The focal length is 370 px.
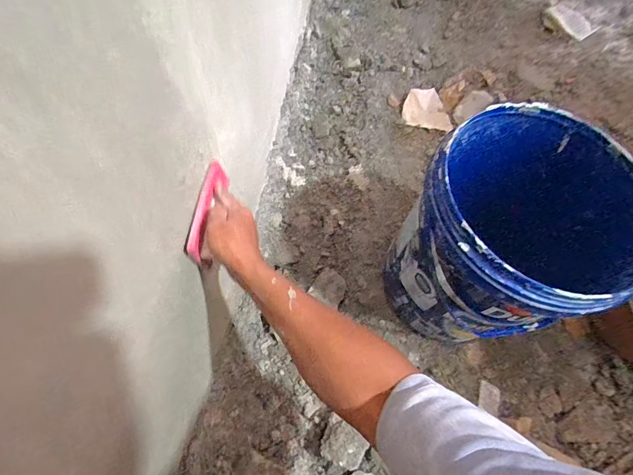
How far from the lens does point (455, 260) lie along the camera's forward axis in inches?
18.68

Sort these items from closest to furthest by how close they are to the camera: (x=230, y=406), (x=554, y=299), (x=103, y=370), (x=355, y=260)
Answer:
(x=103, y=370) → (x=554, y=299) → (x=230, y=406) → (x=355, y=260)

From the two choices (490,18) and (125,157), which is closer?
(125,157)

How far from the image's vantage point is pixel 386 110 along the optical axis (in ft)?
3.332

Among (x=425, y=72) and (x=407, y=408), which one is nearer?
(x=407, y=408)

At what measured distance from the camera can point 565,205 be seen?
1.810ft

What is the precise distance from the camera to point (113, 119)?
0.329 meters

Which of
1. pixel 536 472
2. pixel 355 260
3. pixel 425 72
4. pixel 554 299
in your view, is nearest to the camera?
pixel 536 472

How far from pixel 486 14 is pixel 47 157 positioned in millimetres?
1351

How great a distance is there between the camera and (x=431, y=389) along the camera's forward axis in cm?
33.5

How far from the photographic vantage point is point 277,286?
0.436m

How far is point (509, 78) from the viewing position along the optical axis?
3.444 ft

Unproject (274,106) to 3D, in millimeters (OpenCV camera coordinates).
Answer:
(-96, -300, 850)

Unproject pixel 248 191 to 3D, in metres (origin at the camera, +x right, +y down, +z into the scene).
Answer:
(-0.132, -0.089, 0.725)

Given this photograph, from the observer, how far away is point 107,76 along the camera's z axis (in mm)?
315

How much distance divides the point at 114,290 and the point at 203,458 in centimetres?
40.7

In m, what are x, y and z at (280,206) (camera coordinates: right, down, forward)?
(-0.085, -0.073, 0.877)

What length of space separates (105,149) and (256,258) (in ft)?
0.671

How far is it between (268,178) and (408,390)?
62.4cm

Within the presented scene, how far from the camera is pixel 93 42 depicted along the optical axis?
0.965ft

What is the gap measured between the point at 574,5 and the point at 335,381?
1.372 meters

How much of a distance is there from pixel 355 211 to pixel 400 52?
0.580 meters
